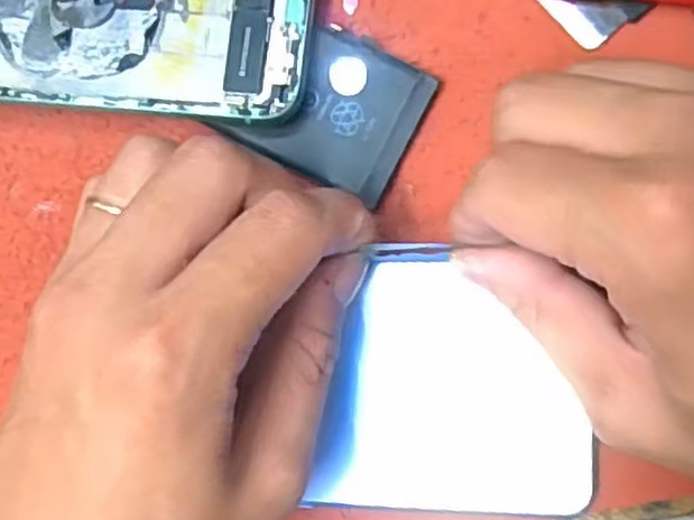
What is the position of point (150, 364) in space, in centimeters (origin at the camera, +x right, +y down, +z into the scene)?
(-4.3, 2.3, 16.6)

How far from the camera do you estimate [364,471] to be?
227 mm

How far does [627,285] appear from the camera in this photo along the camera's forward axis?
145 mm

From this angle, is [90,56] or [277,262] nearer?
[277,262]

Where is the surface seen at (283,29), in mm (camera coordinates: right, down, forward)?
(-19, -70, 227)

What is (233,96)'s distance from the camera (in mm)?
227

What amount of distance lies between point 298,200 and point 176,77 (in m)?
0.07

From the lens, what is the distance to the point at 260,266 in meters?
0.18

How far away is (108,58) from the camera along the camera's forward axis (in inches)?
9.28

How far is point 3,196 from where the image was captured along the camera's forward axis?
0.825 feet

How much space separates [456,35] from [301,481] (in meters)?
0.14

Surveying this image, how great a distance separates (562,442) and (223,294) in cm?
11.2

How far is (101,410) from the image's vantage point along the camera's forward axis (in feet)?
0.56

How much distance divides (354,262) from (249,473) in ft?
0.21

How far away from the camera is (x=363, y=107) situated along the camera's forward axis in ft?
0.75

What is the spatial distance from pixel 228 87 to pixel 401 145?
0.183 feet

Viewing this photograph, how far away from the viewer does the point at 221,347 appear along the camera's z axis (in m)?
0.17

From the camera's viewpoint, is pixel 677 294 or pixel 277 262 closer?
pixel 677 294

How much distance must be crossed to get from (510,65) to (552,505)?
133mm

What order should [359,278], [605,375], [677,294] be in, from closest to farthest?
[677,294] → [605,375] → [359,278]

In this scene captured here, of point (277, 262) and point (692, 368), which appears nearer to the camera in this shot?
point (692, 368)

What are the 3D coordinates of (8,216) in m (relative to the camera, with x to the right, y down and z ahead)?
(-0.112, -0.015, 0.252)

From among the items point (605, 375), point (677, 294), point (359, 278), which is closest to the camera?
point (677, 294)
